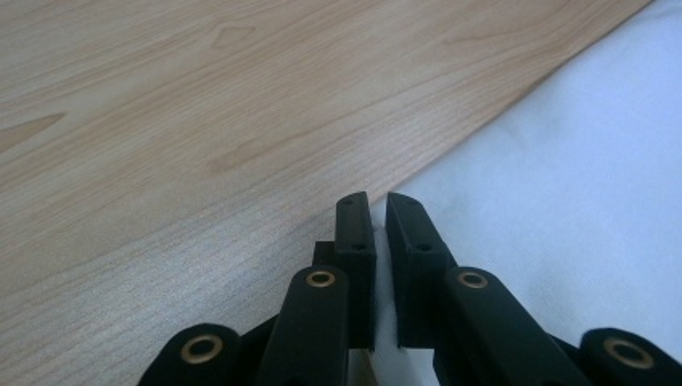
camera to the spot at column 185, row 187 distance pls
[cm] Estimated at 12.0 centimeters.
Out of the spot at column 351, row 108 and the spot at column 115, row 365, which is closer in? The spot at column 115, row 365 sits closer.
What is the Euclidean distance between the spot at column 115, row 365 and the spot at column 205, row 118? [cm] It's about 8.6 centimeters.
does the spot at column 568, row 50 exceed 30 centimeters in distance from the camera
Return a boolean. False
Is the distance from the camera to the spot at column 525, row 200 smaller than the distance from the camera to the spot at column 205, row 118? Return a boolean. True
